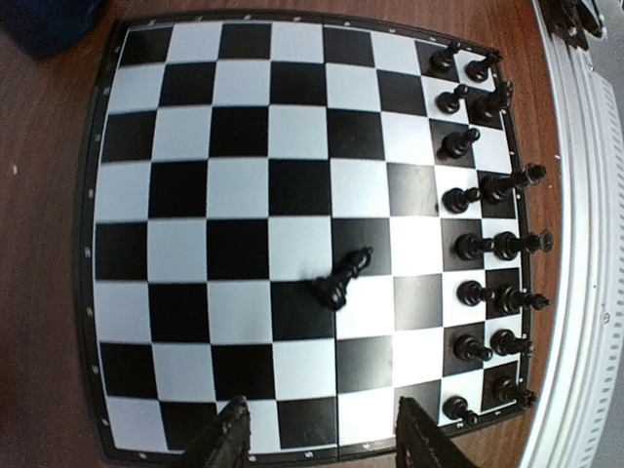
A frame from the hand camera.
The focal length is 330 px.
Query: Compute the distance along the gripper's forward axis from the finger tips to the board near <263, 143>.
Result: Approximately 11.0cm
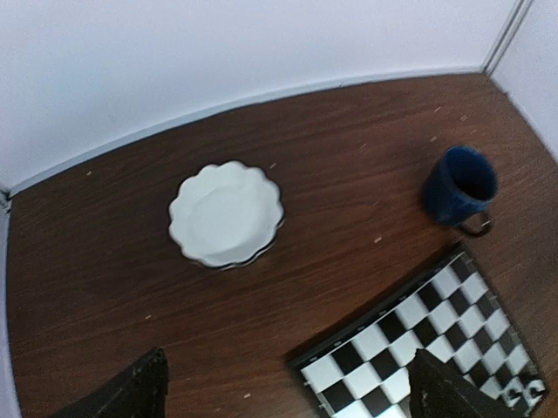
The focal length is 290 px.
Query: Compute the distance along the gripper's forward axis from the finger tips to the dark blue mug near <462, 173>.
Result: Approximately 30.3cm
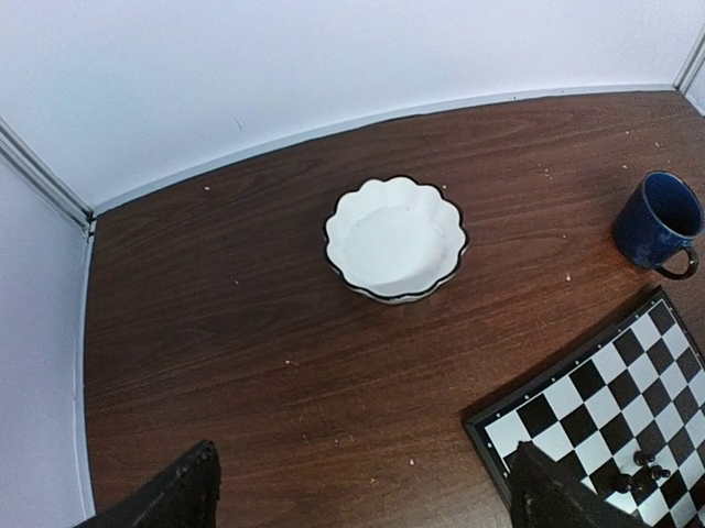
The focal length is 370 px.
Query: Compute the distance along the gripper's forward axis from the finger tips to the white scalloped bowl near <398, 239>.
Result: Approximately 31.3cm
